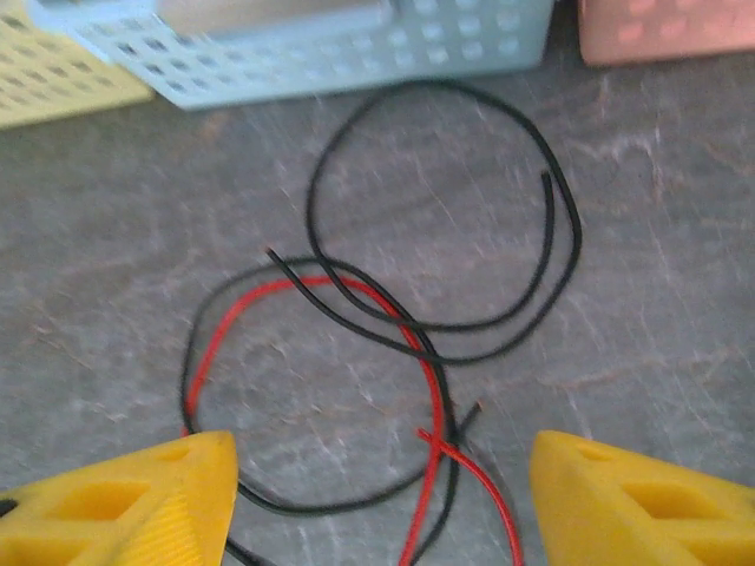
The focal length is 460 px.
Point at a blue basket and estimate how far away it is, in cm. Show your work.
Position in the image: (399, 40)
Edge pixels: (97, 54), (542, 54)
Apparent size = 542 - 97 = 445 px
Physical size: about 19.5 cm
Distance = focal length * physical size / apparent size = 460 * 19.5 / 445 = 20.2 cm
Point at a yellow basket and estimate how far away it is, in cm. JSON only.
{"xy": [51, 77], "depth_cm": 23.8}
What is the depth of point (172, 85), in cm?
22.9
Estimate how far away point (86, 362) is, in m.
0.243
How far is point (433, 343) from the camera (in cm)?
19.7
